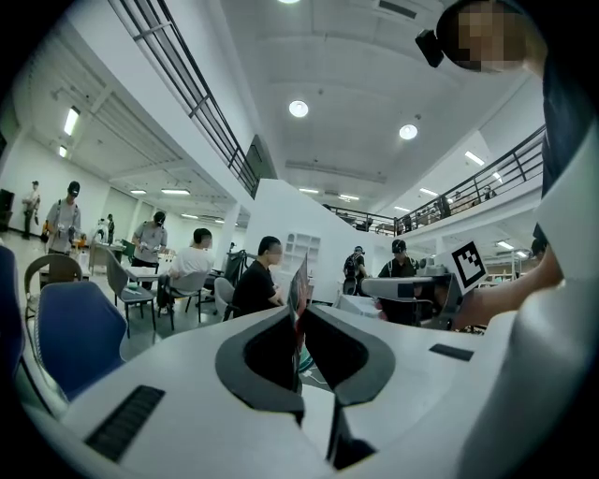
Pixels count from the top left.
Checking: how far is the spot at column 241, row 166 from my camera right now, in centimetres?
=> 388.5 cm
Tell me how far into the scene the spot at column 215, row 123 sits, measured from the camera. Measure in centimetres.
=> 229.7 cm
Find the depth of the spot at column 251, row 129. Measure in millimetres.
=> 3954 mm
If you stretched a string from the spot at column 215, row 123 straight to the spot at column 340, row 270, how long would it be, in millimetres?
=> 5040 mm
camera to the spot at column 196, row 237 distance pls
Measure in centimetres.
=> 159.3 cm
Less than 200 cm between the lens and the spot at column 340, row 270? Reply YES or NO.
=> NO
